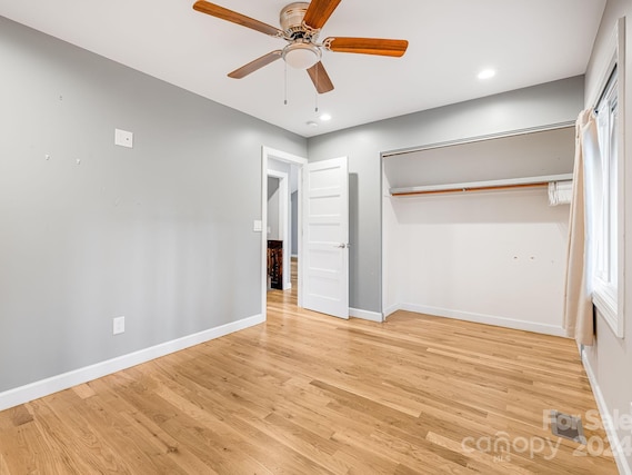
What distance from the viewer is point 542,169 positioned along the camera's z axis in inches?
139

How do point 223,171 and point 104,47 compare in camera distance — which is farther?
point 223,171

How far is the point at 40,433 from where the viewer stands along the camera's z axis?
1701 millimetres

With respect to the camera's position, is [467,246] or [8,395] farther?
[467,246]

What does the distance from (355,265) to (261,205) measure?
1.48 m

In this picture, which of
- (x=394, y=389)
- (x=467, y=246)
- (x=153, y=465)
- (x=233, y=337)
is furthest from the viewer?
(x=467, y=246)

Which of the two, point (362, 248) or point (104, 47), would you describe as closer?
point (104, 47)

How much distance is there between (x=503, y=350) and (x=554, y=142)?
7.58 ft

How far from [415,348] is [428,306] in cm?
137

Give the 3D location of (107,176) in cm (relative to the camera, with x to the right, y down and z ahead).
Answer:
(-171, -50, 241)

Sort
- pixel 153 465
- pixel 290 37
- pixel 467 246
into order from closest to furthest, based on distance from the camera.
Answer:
pixel 153 465 → pixel 290 37 → pixel 467 246

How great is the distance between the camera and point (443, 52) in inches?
96.0

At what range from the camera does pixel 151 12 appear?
193 centimetres

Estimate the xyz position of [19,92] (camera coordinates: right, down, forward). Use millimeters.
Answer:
(-2016, -980, 1981)

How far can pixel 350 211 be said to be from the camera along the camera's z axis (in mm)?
4175

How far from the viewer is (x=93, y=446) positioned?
5.29 ft

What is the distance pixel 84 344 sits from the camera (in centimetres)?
229

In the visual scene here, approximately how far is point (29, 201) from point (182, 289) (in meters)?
1.38

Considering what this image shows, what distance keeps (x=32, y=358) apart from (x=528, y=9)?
4.02 m

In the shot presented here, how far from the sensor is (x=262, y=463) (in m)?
1.53

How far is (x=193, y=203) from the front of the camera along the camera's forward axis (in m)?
3.06

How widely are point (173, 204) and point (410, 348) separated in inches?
106

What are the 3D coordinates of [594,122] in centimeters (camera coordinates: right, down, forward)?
(192, -79, 220)
